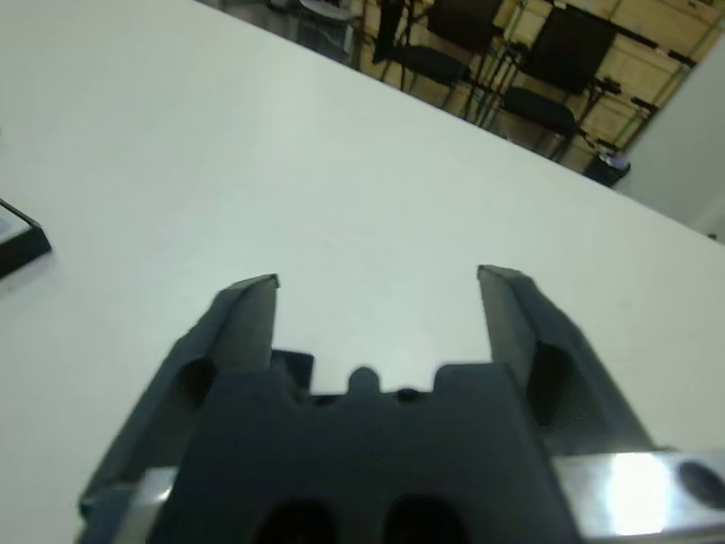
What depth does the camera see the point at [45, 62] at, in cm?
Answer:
35.7 centimeters
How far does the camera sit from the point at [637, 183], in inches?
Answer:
96.5 inches
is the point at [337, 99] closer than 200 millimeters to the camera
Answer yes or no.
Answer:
No
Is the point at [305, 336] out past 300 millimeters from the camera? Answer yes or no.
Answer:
No
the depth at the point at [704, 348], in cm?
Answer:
31.8 centimeters
